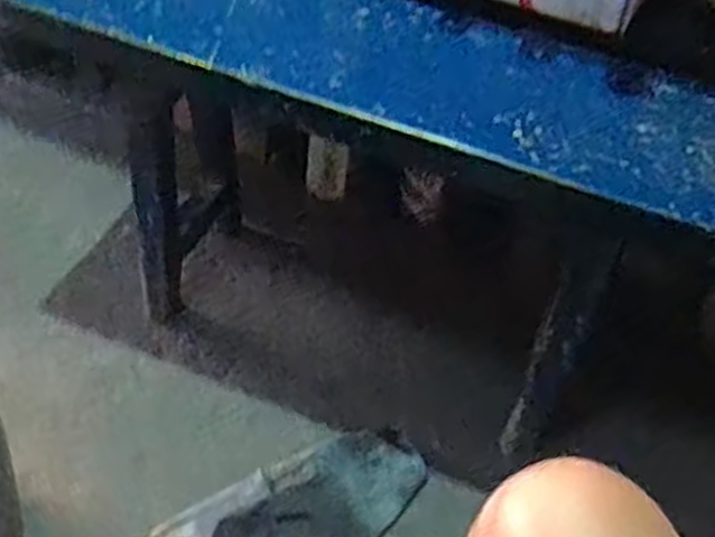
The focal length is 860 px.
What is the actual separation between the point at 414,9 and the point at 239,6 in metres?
0.20

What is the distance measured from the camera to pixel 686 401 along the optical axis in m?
1.18

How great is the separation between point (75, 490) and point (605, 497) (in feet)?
2.49

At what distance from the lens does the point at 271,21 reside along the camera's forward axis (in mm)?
935

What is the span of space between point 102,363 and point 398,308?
1.368ft

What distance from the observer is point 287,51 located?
35.54 inches

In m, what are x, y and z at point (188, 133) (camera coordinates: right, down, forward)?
(-0.241, -0.192, 1.230)

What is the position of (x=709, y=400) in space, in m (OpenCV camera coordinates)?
(0.479, 0.180, 1.168)

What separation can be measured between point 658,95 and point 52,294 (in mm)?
853

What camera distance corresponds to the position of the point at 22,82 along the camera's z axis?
1443 mm

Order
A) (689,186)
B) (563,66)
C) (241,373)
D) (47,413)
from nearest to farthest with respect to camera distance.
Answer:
1. (689,186)
2. (563,66)
3. (47,413)
4. (241,373)

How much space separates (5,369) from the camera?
3.706 feet

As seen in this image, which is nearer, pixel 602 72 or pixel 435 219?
pixel 602 72

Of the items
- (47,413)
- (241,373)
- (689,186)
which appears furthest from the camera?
(241,373)

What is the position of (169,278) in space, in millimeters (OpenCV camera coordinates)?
(-252, 14, 1152)

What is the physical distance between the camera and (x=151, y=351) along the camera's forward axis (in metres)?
1.18

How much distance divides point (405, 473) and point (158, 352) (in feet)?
1.25

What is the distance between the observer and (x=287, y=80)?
2.824 ft

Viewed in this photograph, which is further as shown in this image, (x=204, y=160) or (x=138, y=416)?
(x=204, y=160)

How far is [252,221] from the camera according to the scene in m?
1.31

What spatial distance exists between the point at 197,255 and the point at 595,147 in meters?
0.67

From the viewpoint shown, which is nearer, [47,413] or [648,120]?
[648,120]

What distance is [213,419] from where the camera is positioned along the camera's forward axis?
1.12m
